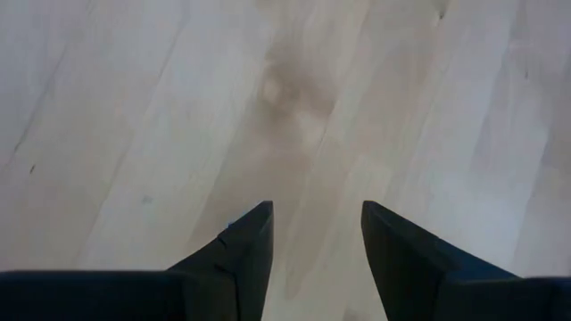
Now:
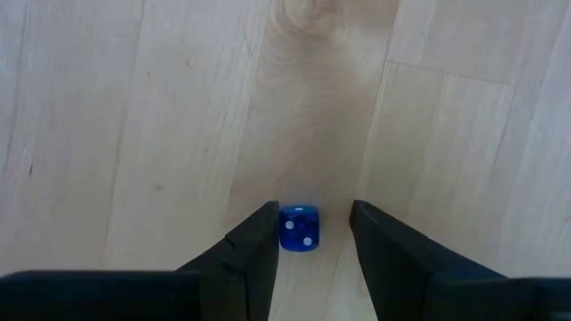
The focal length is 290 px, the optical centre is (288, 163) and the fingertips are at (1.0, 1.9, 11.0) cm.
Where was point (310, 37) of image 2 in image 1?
[277, 111]
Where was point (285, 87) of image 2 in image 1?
[255, 141]
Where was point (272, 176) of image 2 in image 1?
[237, 202]
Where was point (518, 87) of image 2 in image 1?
[393, 172]
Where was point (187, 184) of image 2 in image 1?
[170, 200]
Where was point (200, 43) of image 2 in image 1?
[201, 101]
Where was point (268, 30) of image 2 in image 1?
[250, 102]
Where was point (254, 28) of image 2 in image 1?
[241, 98]
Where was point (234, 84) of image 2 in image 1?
[219, 133]
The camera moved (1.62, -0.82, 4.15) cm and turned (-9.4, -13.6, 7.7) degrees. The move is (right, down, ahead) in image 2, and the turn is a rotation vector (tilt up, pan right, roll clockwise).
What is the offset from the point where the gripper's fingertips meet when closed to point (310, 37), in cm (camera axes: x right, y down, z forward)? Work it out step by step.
In image 1: (277, 111)
Lens distortion: small
Corrected for the turn = (277, 111) rotated by (9.4, 13.6, -7.7) degrees = (337, 56)
Parallax in x = 337 − 310 = 27 px
Pixels from centre = 337 − 288 = 49 px
Depth = (focal length × move right − pixels from centre × move ahead) ÷ parallax = (290 × 1.62 − 49 × 4.15) ÷ 27 = (469.8 − 203.35) ÷ 27 = 266.45 ÷ 27 = 9.9 cm
Right of the camera = (x − centre x) × depth ÷ focal length = (310 − 288) × 9.9 ÷ 290 = 0.8 cm
Down from the camera = (y − centre y) × depth ÷ focal length = (37 − 163) × 9.9 ÷ 290 = -4.3 cm
From the fingertips = (right, down, depth) − fingertips = (0.8, -4.3, 9.9) − (1.0, 1.9, 11.0) = (-0.2, -6.2, -1.1) cm
Between the fingers? no
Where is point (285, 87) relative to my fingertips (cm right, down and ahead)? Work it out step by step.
In image 1: (255, 141)
Lens distortion: small
Corrected for the turn = (255, 141) rotated by (9.4, 13.6, -7.7) degrees = (318, 92)
Parallax in x = 318 − 285 = 33 px
Pixels from centre = 318 − 288 = 30 px
Depth = (focal length × move right − pixels from centre × move ahead) ÷ parallax = (290 × 1.62 − 30 × 4.15) ÷ 33 = (469.8 − 124.5) ÷ 33 = 345.3 ÷ 33 = 10.5 cm
Right of the camera = (x − centre x) × depth ÷ focal length = (285 − 288) × 10.5 ÷ 290 = -0.1 cm
Down from the camera = (y − centre y) × depth ÷ focal length = (87 − 163) × 10.5 ÷ 290 = -2.8 cm
From the fingertips = (right, down, depth) − fingertips = (-0.1, -2.8, 10.5) − (1.0, 1.9, 11.0) = (-1.1, -4.7, -0.5) cm
Between the fingers? no
